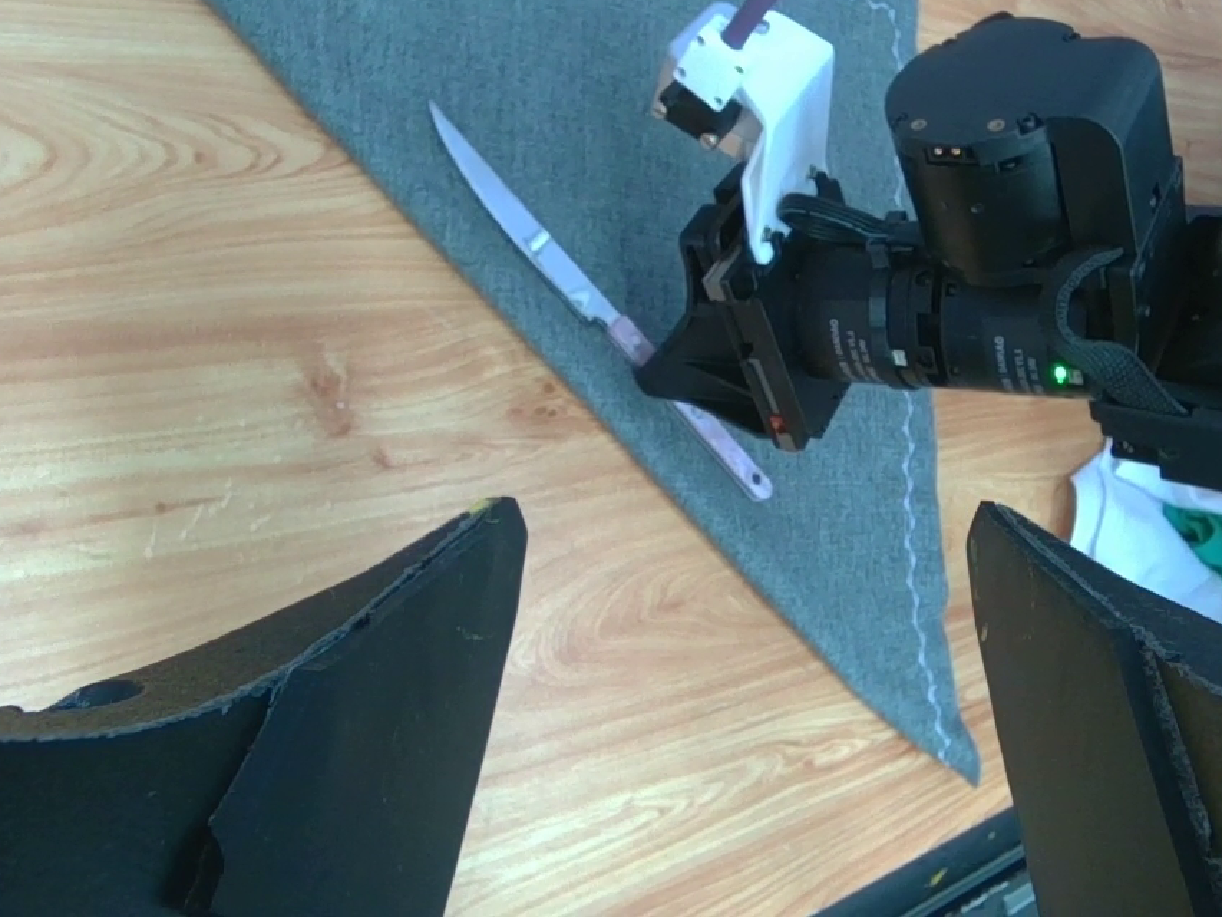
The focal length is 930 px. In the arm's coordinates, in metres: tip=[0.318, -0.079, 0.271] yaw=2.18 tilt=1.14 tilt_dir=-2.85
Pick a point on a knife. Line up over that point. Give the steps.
Knife: at (512, 211)
Spot straight below the gripper: (367, 546)
Offset right in the image ≈ 0.047 m
Offset up in the image ≈ 0.146 m
Image right, in the arm's axes = (cos(yaw), sin(yaw)) = (cos(2.18), sin(2.18)) = (-0.572, 0.820)
Image up, in the arm's axes = (-sin(yaw), cos(yaw)) = (-0.820, -0.572)
Move = offset right · image right + offset up · image up = 0.047 · (-0.572, 0.820) + 0.146 · (-0.820, -0.572) = (-0.147, -0.045) m
Target = tip + move = (0.318, -0.079) + (-0.147, -0.045) = (0.171, -0.124) m
Length of the move = √((-0.147)² + (-0.045)²) = 0.154 m
Lined up before moving (within 0.02 m)? 0.154 ≥ 0.02, so no
